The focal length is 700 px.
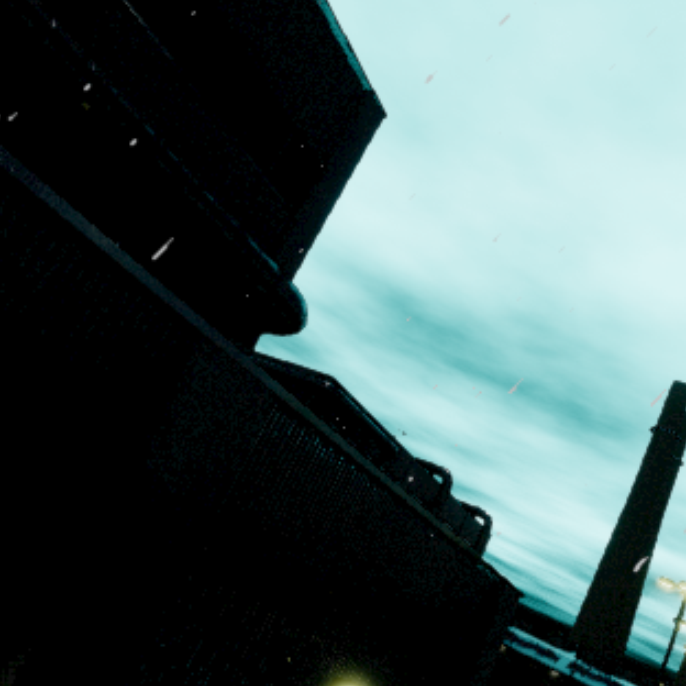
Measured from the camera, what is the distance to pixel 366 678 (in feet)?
26.7

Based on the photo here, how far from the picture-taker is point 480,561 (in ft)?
31.3

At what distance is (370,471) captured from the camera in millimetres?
6662

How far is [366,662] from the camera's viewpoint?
806 centimetres

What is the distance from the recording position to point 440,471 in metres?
63.6

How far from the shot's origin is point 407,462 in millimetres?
59320
